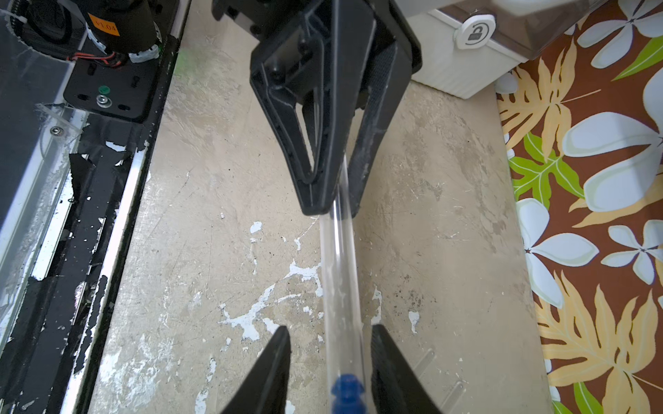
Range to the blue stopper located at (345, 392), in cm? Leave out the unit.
8.0

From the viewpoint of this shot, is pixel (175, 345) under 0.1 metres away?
no

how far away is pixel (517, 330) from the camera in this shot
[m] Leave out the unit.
0.448

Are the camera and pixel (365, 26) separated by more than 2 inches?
yes

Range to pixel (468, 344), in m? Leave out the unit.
0.393

